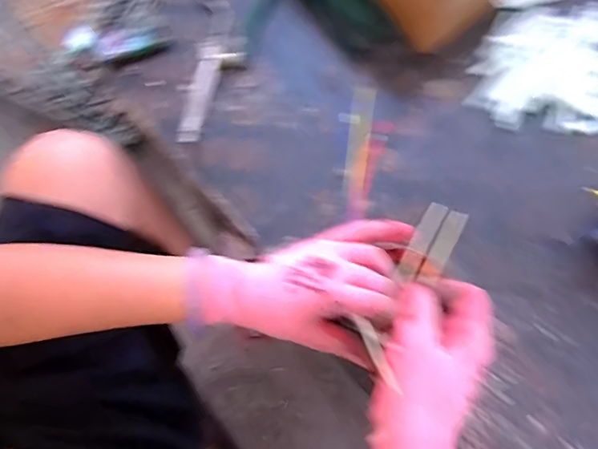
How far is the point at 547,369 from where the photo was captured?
0.381 m

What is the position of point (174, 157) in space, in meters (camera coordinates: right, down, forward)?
(-0.116, -0.062, 0.433)

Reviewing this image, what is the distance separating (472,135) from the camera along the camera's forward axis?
1.473ft

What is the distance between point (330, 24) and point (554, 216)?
11.20 inches

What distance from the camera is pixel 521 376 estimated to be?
0.380m

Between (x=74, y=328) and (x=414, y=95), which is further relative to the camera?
(x=414, y=95)

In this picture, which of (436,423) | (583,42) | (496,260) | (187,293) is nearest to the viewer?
(436,423)

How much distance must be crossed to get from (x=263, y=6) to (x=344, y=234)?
272 millimetres

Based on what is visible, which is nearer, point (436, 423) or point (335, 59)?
point (436, 423)

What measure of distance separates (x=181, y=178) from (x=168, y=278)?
11.4 cm

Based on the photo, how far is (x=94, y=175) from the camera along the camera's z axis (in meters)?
0.437

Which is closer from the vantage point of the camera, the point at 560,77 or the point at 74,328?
the point at 74,328

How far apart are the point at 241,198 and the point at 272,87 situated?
0.386 feet

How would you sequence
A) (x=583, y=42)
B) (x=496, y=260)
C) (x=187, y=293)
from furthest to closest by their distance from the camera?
(x=583, y=42) → (x=496, y=260) → (x=187, y=293)

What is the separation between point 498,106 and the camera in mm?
452

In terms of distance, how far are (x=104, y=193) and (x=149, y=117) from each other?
8.5 centimetres

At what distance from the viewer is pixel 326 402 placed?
880mm

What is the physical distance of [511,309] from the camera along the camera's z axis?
1.320 ft

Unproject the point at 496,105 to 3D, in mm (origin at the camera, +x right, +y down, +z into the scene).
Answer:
(192, -116, 452)

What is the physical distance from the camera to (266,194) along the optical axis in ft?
1.403

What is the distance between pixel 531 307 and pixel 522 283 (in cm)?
2.2

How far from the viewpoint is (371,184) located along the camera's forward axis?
0.423m

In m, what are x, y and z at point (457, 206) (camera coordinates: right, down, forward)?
(0.147, -0.017, 0.433)
